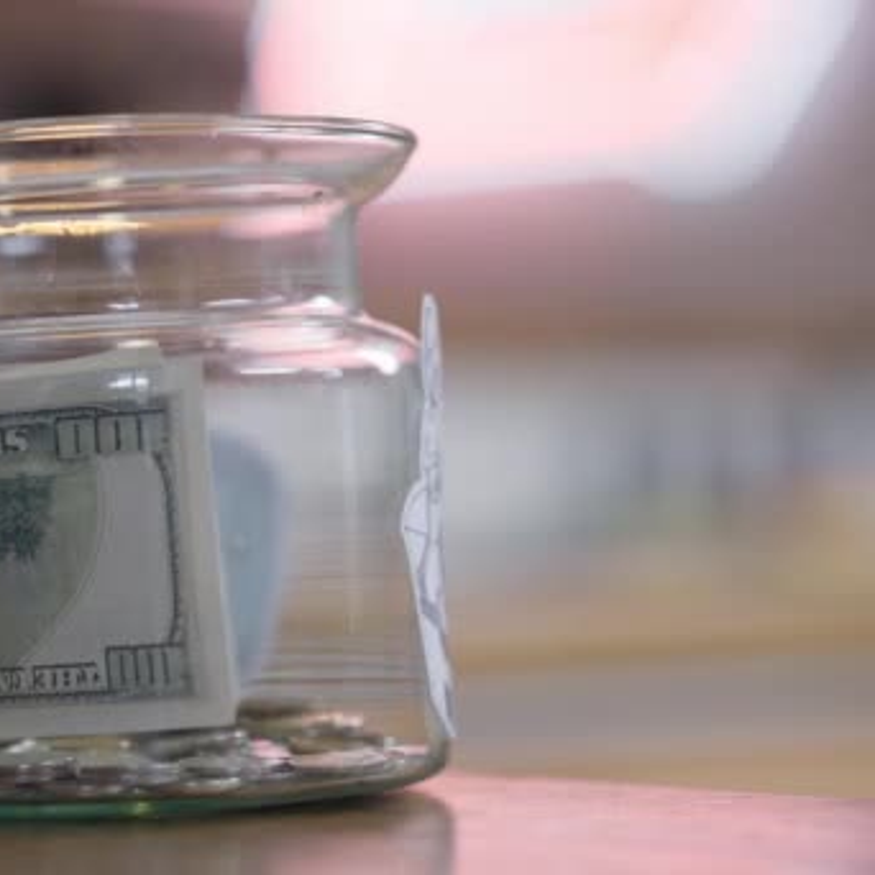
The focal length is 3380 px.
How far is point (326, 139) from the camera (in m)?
0.660
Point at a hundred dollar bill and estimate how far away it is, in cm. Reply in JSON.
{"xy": [44, 551], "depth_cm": 61.8}
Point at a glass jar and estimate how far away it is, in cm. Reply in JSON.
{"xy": [129, 474], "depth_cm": 61.7}
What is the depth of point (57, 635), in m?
0.617
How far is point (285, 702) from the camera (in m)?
0.663
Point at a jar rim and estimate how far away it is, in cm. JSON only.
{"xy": [103, 134], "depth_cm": 64.0}
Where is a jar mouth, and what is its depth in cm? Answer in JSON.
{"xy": [108, 167], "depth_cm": 65.4}
